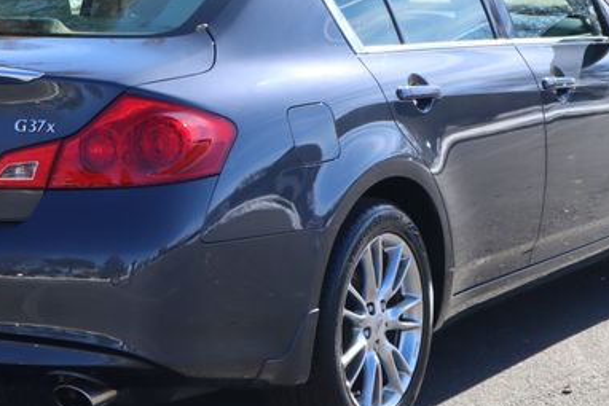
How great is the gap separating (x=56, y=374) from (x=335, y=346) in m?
0.84

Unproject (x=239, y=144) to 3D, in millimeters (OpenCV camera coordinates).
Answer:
(-168, -154, 4502)

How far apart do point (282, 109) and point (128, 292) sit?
716mm

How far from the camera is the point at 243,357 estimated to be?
4.56 metres

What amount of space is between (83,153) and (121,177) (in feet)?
0.38

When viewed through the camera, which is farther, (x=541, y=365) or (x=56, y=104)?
(x=541, y=365)

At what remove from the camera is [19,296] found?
4358 millimetres

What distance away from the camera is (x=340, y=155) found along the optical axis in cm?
482

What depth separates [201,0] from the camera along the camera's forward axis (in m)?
4.92

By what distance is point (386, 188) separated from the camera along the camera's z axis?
518 cm

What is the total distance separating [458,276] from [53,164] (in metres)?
1.64

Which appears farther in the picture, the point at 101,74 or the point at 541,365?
the point at 541,365

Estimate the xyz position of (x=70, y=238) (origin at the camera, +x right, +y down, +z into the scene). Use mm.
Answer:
(-588, 89, 4333)

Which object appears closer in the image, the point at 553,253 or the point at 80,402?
the point at 80,402

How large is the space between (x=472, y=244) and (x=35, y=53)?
165 centimetres

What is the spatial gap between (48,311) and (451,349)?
2.27 metres

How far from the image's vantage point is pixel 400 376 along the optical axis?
5.22 metres

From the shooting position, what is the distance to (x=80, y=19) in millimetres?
4993

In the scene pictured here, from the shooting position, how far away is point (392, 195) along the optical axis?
5240 millimetres

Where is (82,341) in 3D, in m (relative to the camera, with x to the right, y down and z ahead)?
(-0.56, 0.35, 4.37)

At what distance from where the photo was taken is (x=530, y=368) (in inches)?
236
